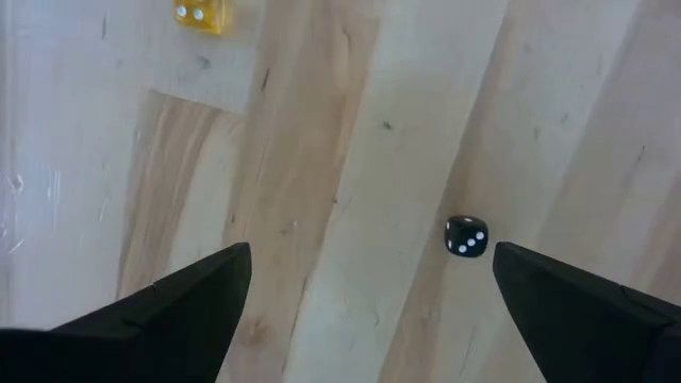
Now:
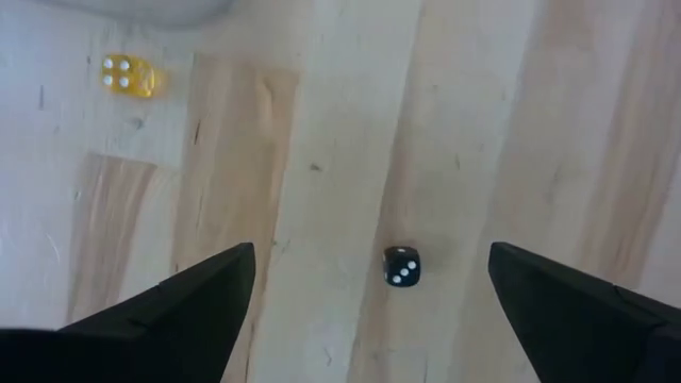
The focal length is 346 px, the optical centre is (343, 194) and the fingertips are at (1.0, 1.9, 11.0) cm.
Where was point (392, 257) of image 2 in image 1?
[460, 226]
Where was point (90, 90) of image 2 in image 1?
[159, 21]
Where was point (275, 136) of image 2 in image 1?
[347, 88]
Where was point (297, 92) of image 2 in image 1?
[377, 42]
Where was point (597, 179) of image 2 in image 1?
out of view
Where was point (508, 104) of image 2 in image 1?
[604, 72]
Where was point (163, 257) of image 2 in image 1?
[220, 207]
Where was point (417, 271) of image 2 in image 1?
[484, 243]
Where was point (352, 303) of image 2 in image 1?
[407, 270]
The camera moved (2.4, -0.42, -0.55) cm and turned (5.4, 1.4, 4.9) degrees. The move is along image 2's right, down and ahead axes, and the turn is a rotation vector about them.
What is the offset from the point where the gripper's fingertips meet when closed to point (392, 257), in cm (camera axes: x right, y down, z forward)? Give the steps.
Match in image 1: (460, 226)
Lens distortion: small
Corrected for the turn = (460, 226) rotated by (-5.4, -1.4, -4.9) degrees = (456, 249)
Shift in x = 456 - 392 = 64 px
Pixels from centre = 456 - 343 = 113 px
Depth = (focal length * move right - pixels from centre * move ahead) / shift = (346 * 2.4 - 113 * (-0.55)) / 64 = (830.4 - (-62.15)) / 64 = 892.55 / 64 = 13.9 cm
Right of the camera = (x - centre x) * depth / focal length = (392 - 343) * 13.9 / 346 = 2.0 cm
Down from the camera = (y - centre y) * depth / focal length = (257 - 194) * 13.9 / 346 = 2.5 cm
From the fingertips = (right, down, depth) - fingertips = (2.0, 2.5, 13.9) - (1.0, 1.9, 11.0) = (1.0, 0.6, 2.9) cm
Between the fingers? no
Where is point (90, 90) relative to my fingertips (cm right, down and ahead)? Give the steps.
Match in image 1: (159, 21)
Lens distortion: small
Corrected for the turn = (159, 21) rotated by (-5.4, -1.4, -4.9) degrees = (143, 74)
Shift in x = 143 - 90 = 53 px
Pixels from centre = 143 - 343 = -200 px
Depth = (focal length * move right - pixels from centre * move ahead) / shift = (346 * 2.4 - (-200) * (-0.55)) / 53 = (830.4 - 110) / 53 = 720.4 / 53 = 13.6 cm
Right of the camera ~ -10.1 cm
Down from the camera ~ -4.1 cm
From the fingertips = (right, down, depth) - fingertips = (-10.1, -4.1, 13.6) - (1.0, 1.9, 11.0) = (-11.1, -6.0, 2.6) cm
Between the fingers? no
